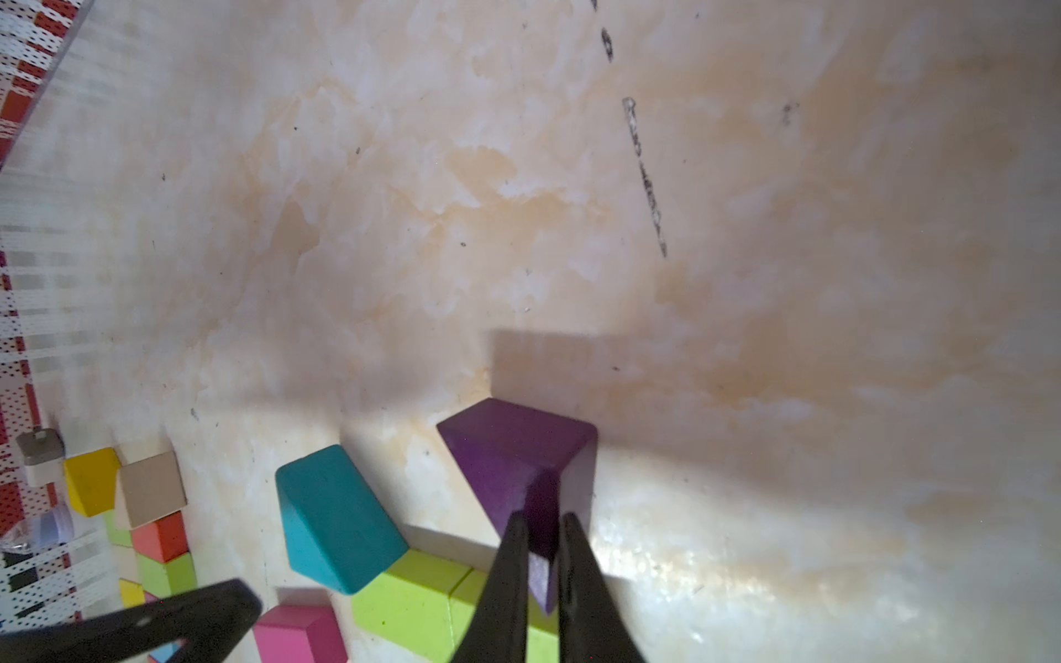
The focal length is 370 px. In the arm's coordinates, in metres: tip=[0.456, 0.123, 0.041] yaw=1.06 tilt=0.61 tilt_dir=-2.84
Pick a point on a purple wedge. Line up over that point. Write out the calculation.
Purple wedge: pixel (510, 453)
Where the gripper would land: (535, 538)
Offset right in the picture ≈ -0.008 m
Offset up in the picture ≈ 0.020 m
Picture right, in the arm's axes = (cos(yaw), sin(yaw)) = (cos(1.06), sin(1.06)) = (0.489, 0.872)
Picture up, in the arm's axes = (-sin(yaw), cos(yaw)) = (-0.872, 0.489)
Move = offset right * picture right + offset up * picture up = -0.008 * (0.489, 0.872) + 0.020 * (-0.872, 0.489) = (-0.021, 0.003) m
Target = tip + move = (0.456, 0.123) + (-0.021, 0.003) = (0.435, 0.126) m
Distance to move = sqrt((-0.021)^2 + 0.003^2) = 0.021 m
Lined up already (within 0.02 m)? 0.021 >= 0.02, so no
